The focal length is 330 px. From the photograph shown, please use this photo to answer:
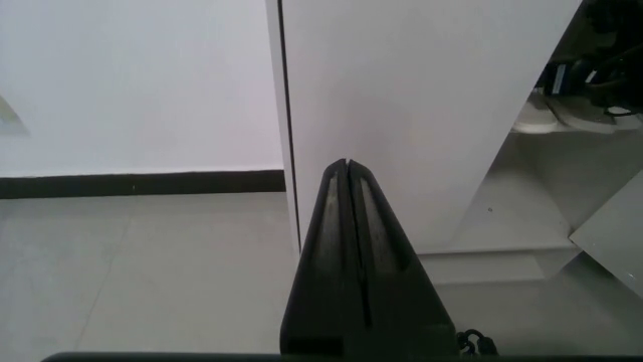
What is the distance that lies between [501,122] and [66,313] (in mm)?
631

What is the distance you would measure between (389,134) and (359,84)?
5.5 centimetres

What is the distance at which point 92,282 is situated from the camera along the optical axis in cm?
52.2

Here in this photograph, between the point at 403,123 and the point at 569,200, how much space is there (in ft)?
1.156

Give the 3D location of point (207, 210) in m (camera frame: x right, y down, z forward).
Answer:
(-0.205, 0.047, 0.596)

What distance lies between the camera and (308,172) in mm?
302

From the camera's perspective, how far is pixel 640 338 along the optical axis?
0.485 m

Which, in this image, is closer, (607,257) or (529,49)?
(529,49)

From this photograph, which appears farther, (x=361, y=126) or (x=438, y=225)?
(x=438, y=225)

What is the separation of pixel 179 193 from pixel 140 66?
0.788 feet

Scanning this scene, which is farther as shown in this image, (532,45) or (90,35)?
(90,35)

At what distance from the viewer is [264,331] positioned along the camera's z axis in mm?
478

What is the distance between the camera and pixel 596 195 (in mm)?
419

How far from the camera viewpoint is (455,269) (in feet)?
1.742

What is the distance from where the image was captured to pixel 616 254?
40.2 cm

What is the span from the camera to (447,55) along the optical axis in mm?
225

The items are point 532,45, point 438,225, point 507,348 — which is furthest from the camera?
point 507,348

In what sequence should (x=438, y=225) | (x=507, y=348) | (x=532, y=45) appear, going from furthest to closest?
(x=507, y=348) → (x=438, y=225) → (x=532, y=45)

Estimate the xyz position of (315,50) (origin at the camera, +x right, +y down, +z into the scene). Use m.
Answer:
(-0.003, -0.089, 0.218)

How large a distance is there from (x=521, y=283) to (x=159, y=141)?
0.638 metres

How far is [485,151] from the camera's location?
0.294 metres

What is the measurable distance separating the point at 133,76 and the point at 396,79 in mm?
391

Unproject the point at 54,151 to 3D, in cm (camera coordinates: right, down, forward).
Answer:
(-44.1, -5.5, 54.1)
